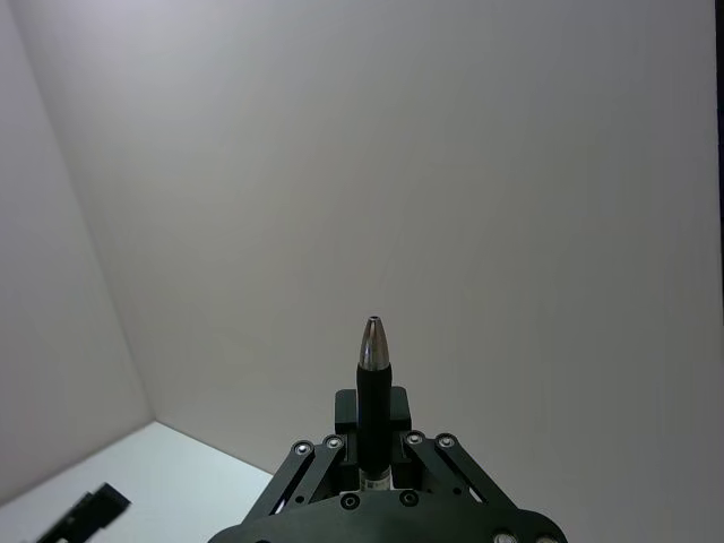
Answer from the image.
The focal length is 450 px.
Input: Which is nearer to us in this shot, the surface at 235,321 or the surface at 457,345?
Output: The surface at 457,345.
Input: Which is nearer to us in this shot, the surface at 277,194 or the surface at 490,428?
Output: The surface at 490,428.
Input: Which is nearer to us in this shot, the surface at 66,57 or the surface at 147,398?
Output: The surface at 66,57.
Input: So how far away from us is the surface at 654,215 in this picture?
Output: 26.1 cm.
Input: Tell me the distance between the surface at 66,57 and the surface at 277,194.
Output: 44.5 cm.
